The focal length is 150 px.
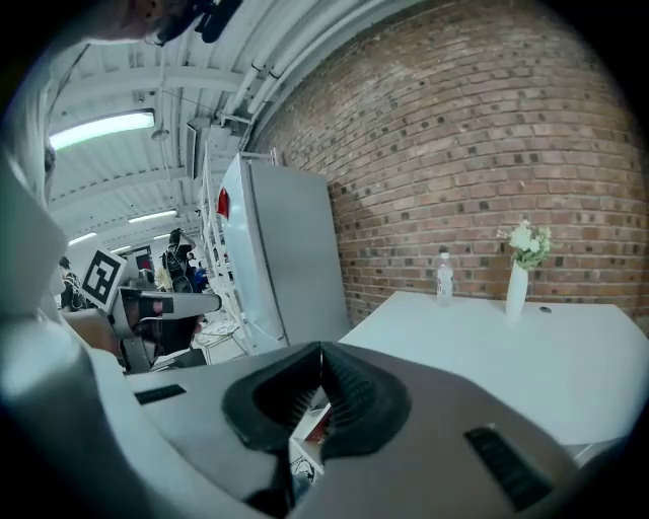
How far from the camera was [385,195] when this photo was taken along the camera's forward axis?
716mm

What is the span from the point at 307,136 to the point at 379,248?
98.0 centimetres

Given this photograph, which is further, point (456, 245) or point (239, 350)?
point (239, 350)

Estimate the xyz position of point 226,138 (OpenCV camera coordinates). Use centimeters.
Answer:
(-112.7, -147.2, 128.8)

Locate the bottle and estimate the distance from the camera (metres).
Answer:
(444, 276), 0.515 metres

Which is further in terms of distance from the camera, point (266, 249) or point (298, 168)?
point (298, 168)

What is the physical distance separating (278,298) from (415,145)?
945 millimetres

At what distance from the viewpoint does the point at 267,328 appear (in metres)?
0.704

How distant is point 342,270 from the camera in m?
1.056

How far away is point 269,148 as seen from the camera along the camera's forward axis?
4.307ft

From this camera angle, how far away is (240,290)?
86.6 cm

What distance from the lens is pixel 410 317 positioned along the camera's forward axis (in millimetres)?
543

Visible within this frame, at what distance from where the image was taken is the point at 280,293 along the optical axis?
0.670m

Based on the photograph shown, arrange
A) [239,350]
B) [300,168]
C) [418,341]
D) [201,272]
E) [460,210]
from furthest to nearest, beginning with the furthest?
[201,272] → [239,350] → [300,168] → [460,210] → [418,341]

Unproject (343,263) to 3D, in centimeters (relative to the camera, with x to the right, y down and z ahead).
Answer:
(12.7, -1.9, 103.5)

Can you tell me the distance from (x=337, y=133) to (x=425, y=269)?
37.28 inches

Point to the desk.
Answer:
[507, 341]

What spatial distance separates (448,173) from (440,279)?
0.449 m

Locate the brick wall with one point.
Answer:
(477, 152)

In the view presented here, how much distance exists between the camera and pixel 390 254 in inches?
30.90
